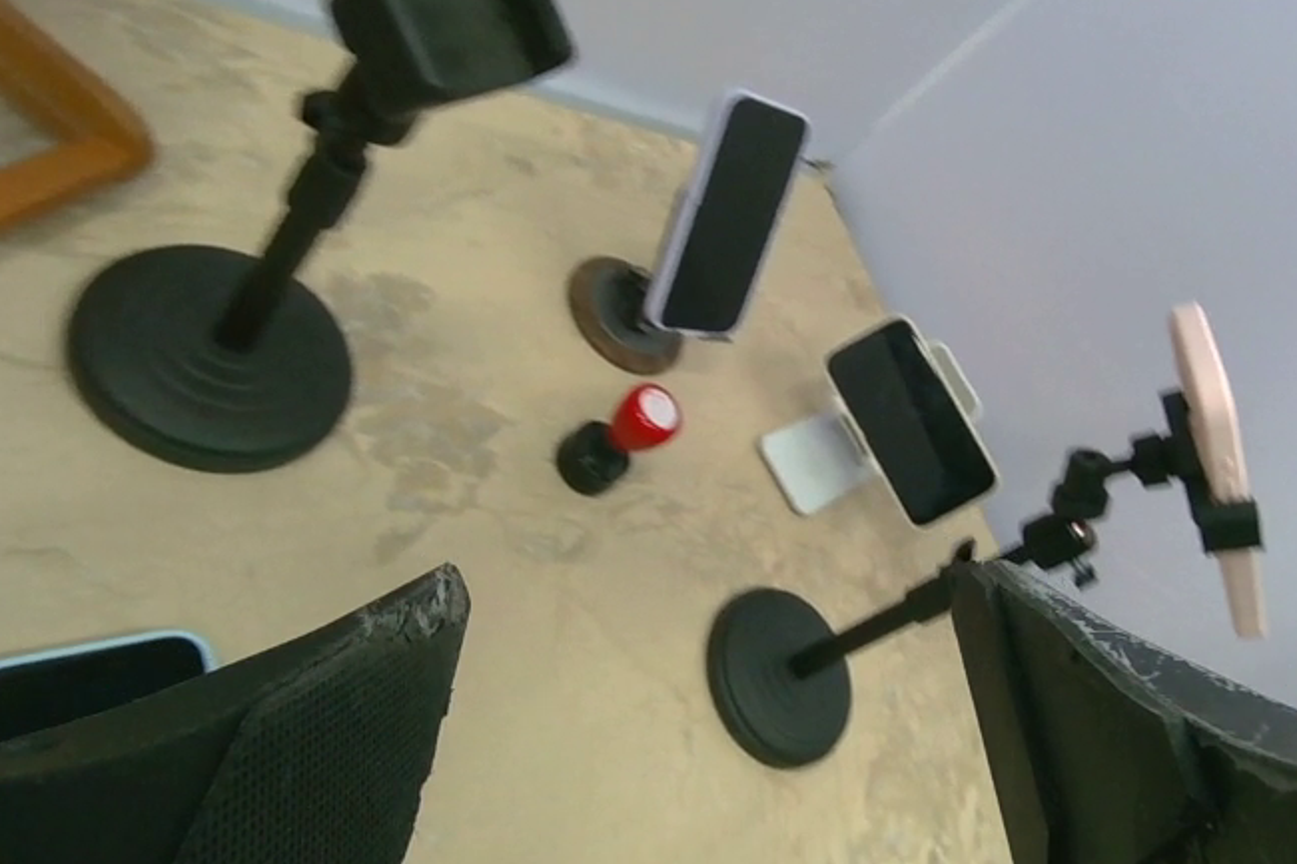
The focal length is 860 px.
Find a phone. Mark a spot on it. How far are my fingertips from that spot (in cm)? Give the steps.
Where the fingertips would meet: pixel (727, 582), depth ~ 14.8 cm
Phone: pixel (757, 130), depth ~ 50.3 cm
Ahead = object depth - fingertip depth = 50.3 - 14.8 = 35.5 cm
Right of the fingertips ~ -0.2 cm
Down from the fingertips ~ -20.5 cm
Straight-line distance = sqrt(ahead**2 + right**2 + down**2) = sqrt(35.5**2 + (-0.2)**2 + (-20.5)**2) = 41.0 cm
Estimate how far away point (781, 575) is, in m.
0.588
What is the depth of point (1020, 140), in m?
0.836
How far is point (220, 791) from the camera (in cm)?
8.2
